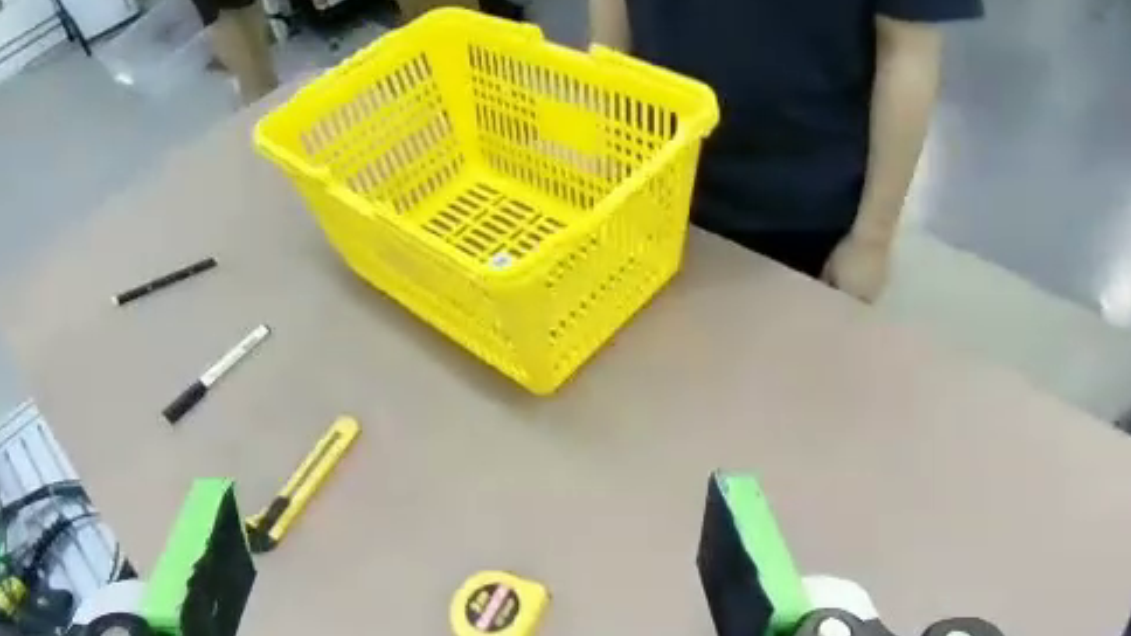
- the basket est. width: 364 mm
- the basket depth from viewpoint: 917 mm
